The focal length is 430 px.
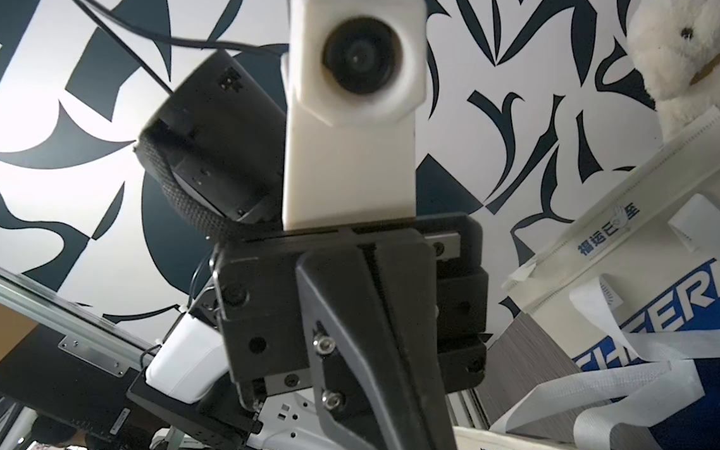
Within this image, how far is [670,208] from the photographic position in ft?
0.937

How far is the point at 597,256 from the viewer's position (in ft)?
1.016

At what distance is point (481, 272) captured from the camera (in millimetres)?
169

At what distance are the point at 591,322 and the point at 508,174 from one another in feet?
1.477

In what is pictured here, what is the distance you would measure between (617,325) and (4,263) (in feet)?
2.762

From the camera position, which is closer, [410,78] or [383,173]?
[410,78]

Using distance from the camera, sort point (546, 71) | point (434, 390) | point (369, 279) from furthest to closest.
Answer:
1. point (546, 71)
2. point (369, 279)
3. point (434, 390)

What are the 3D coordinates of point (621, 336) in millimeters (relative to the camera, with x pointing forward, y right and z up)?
(294, 204, -80)

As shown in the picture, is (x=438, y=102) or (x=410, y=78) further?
(x=438, y=102)

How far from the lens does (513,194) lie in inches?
29.11

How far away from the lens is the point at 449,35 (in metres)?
0.672

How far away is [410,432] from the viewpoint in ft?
0.316

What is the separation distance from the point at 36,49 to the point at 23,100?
67mm

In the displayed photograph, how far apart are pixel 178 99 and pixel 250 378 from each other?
11.3 cm

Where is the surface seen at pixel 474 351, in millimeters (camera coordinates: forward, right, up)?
(170, 48, -50)

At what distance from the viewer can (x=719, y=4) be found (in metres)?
0.454

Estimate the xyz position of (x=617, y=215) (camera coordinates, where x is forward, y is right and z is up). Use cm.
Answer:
(30.1, 19.8, 0.8)

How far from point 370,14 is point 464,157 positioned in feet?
2.087

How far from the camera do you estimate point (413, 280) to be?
133 mm

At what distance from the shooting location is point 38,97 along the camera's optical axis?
679mm

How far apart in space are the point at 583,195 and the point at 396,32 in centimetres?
74.7

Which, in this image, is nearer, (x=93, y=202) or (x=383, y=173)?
(x=383, y=173)

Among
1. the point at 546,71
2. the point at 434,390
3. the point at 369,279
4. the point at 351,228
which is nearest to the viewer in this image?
the point at 434,390
